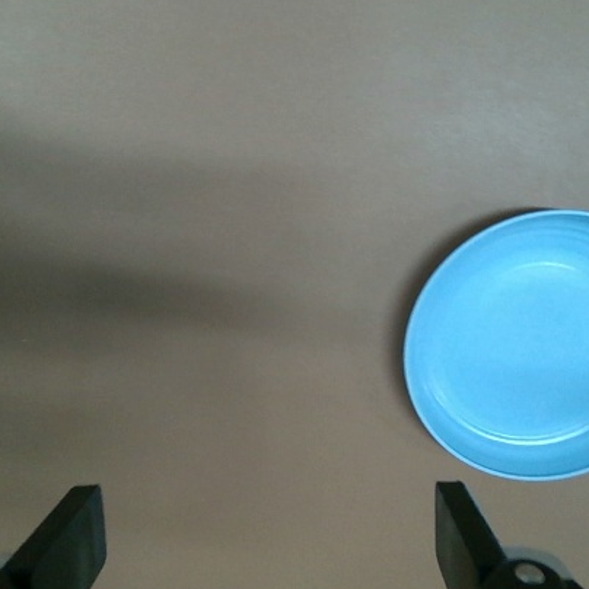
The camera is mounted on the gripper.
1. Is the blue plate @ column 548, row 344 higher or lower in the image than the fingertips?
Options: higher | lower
higher
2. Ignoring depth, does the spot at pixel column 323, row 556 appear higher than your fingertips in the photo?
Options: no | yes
no
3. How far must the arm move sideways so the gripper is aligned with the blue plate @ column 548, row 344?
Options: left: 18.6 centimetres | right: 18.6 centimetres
right: 18.6 centimetres
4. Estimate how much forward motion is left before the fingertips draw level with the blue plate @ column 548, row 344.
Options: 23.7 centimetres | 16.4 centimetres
23.7 centimetres
